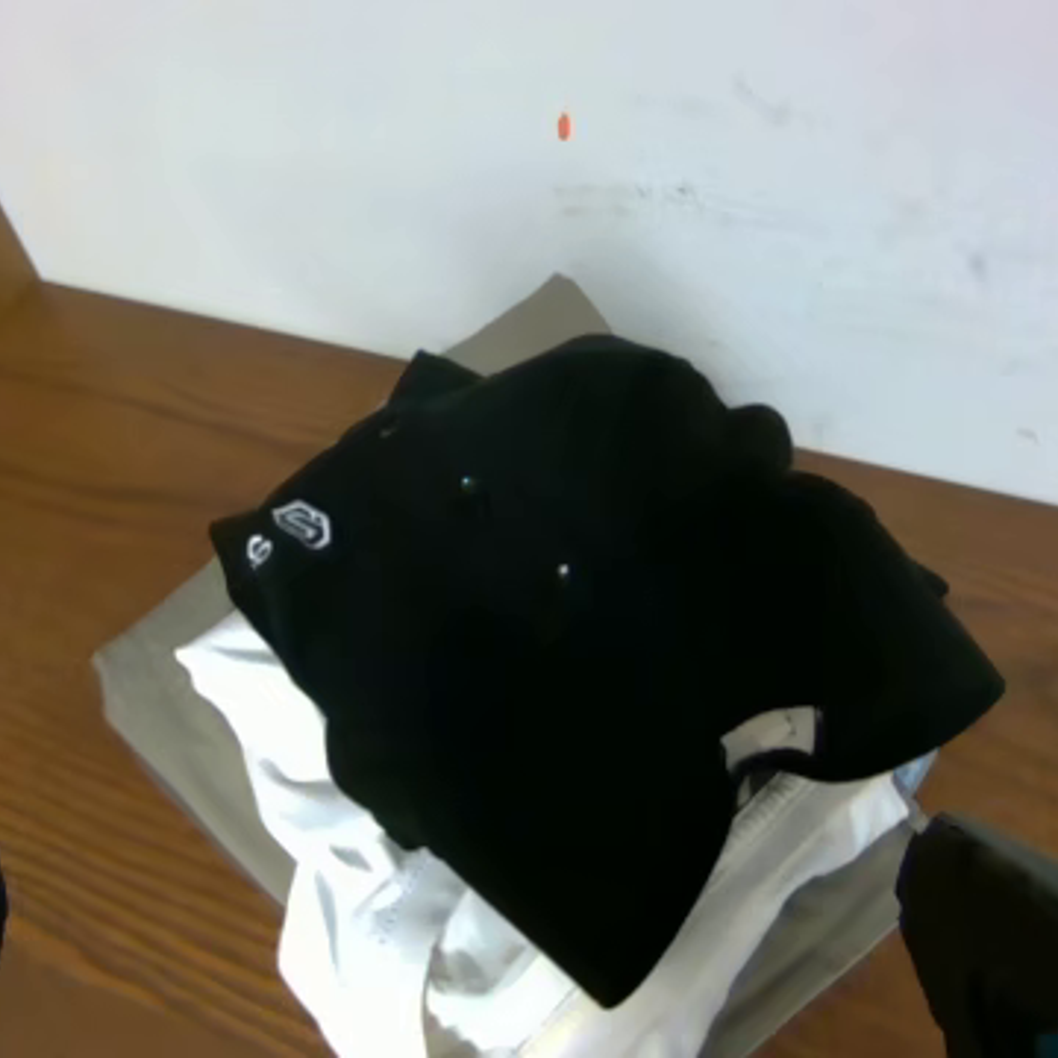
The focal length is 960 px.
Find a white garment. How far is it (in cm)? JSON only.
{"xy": [418, 974], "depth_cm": 28.7}
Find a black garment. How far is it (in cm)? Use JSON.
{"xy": [548, 577], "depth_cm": 31.5}
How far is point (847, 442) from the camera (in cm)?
49.7
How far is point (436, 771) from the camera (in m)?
0.297
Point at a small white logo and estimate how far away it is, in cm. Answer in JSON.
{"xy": [301, 518], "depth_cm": 34.5}
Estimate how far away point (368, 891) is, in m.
0.305
